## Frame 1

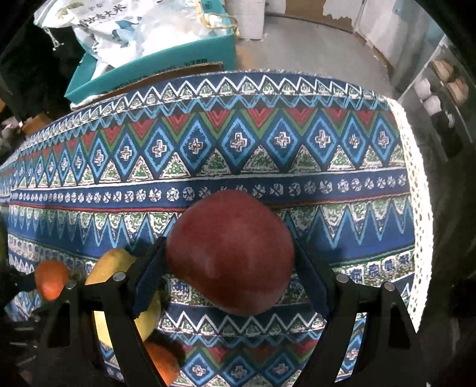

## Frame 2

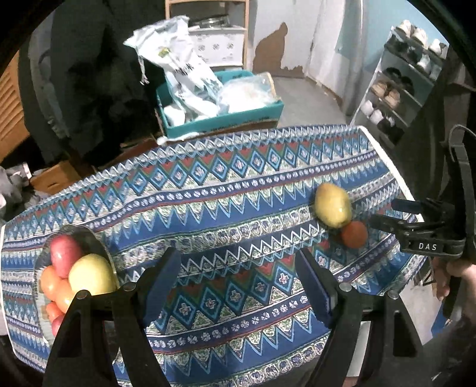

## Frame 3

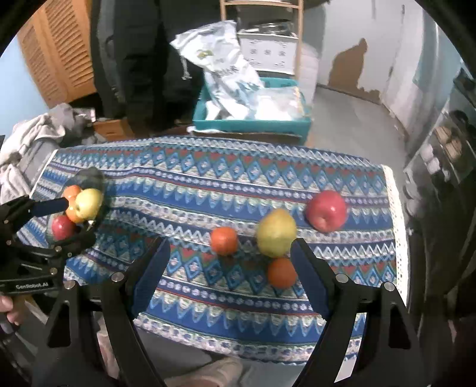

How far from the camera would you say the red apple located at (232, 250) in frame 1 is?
0.072 metres.

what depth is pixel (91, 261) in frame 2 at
0.171 metres.

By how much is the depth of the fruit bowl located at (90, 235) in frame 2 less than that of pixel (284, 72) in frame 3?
0.396 metres.

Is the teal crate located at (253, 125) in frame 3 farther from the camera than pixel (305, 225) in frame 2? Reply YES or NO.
YES.

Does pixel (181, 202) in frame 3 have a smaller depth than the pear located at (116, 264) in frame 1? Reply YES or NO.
NO.

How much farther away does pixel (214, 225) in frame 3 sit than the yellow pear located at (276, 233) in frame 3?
0.069 metres.

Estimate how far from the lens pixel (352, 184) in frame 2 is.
0.341 metres.

